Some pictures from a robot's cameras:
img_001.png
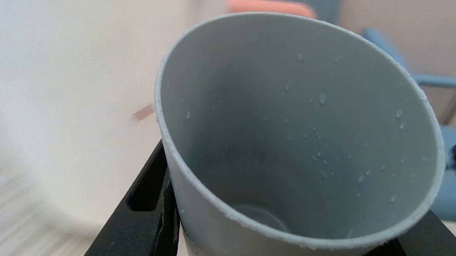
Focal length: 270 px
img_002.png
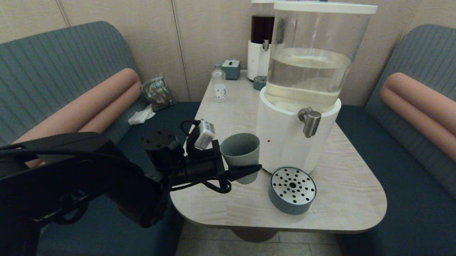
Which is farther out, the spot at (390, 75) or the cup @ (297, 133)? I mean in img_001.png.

The cup @ (297, 133).

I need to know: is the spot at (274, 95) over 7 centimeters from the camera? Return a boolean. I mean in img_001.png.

True

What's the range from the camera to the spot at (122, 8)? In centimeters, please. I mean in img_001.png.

~17.8 centimeters.

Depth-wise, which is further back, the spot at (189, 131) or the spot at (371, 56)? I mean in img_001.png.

The spot at (189, 131).

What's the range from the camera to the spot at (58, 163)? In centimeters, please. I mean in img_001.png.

~24.5 centimeters.

